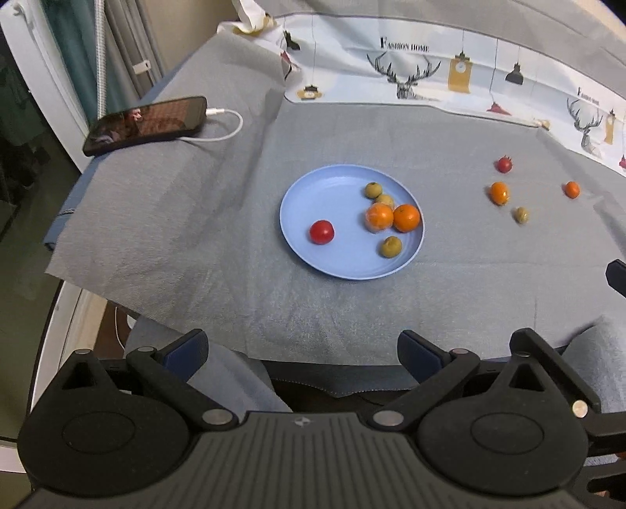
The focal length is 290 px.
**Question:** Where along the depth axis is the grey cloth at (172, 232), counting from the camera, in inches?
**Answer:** About 10 in.

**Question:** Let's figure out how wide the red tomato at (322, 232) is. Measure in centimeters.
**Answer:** About 3 cm.

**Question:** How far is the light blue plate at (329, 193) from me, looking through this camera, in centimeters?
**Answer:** About 42 cm.

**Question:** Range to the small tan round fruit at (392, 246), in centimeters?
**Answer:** About 35 cm.

